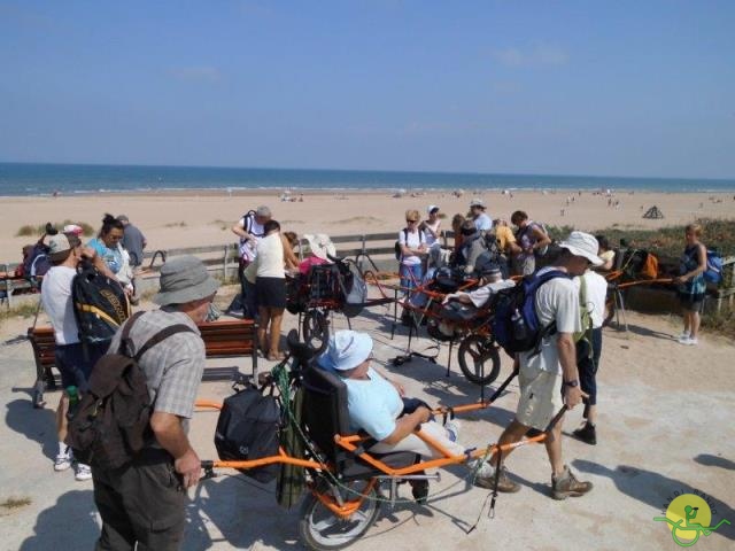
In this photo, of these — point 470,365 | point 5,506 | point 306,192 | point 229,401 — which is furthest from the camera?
point 306,192

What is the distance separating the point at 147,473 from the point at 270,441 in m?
0.72

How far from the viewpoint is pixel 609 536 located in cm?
369

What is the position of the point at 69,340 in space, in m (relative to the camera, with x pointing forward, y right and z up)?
(4.12, -2.14, -0.47)

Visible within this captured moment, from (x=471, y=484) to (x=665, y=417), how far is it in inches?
99.4

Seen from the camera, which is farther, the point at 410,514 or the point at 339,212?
the point at 339,212

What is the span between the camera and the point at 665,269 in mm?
8789

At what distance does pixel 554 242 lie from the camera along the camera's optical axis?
899 cm

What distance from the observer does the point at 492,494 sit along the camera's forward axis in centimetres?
393

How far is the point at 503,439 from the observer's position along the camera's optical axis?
13.4ft

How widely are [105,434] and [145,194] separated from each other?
52.6 metres

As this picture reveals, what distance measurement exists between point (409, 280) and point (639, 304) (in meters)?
3.85

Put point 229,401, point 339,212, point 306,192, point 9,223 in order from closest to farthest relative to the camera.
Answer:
point 229,401, point 9,223, point 339,212, point 306,192

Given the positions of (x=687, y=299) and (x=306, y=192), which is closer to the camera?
(x=687, y=299)

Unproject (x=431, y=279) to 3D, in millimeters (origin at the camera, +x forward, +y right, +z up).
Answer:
(7176, 797, -50)

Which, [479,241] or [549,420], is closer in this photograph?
[549,420]

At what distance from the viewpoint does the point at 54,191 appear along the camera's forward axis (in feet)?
175

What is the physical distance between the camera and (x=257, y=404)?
10.1ft

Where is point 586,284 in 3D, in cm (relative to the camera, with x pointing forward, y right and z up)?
(426, 162, -6)

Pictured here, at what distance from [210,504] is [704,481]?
3668 mm

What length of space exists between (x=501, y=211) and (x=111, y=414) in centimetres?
3776

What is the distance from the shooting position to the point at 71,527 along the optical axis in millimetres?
3664

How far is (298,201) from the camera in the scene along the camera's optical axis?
42.7m
